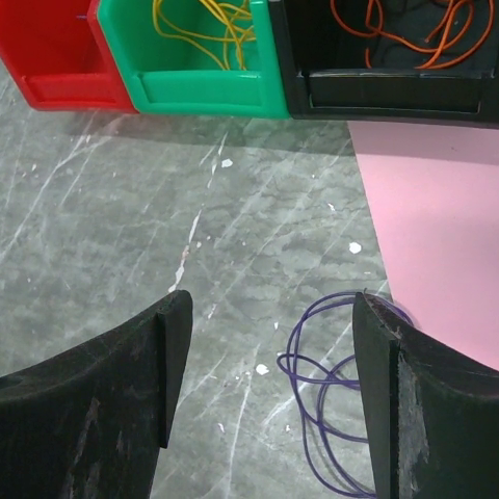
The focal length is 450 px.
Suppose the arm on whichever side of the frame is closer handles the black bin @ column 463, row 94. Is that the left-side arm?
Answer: no
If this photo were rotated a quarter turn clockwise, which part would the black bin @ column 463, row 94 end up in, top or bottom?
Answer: bottom
